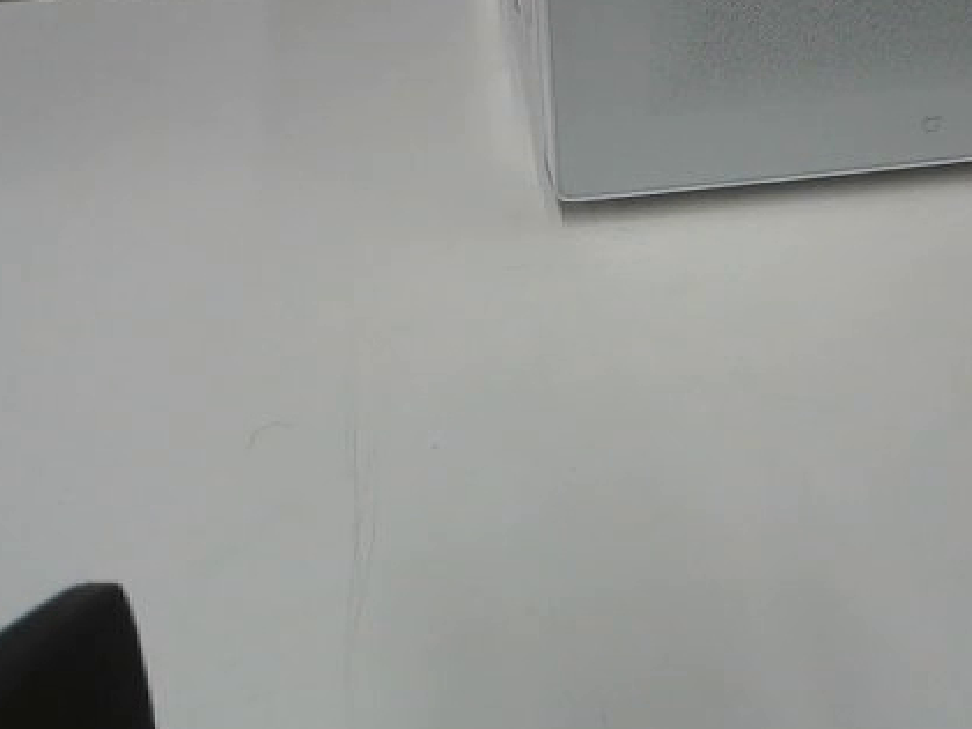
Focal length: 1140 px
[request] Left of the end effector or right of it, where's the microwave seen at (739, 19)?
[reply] right
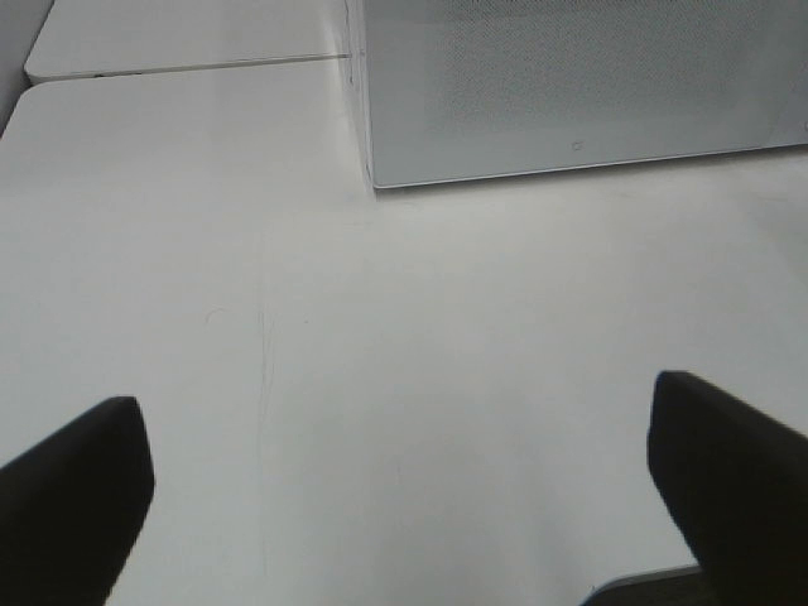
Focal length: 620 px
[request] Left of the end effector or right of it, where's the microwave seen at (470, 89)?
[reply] right
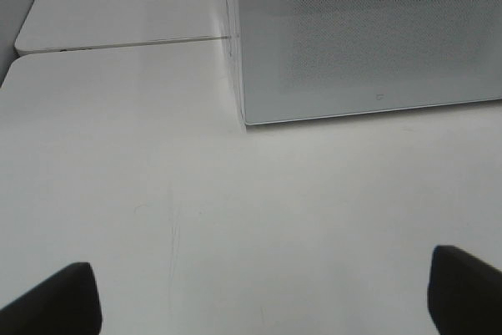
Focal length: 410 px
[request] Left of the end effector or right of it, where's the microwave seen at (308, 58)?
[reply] right
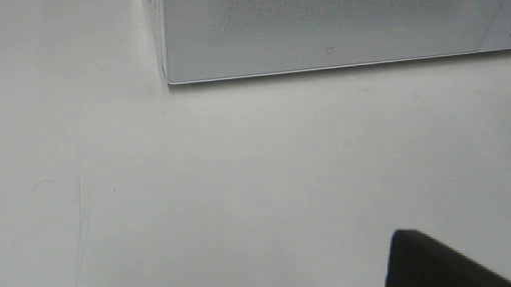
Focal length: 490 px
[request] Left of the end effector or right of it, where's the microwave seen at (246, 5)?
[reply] right
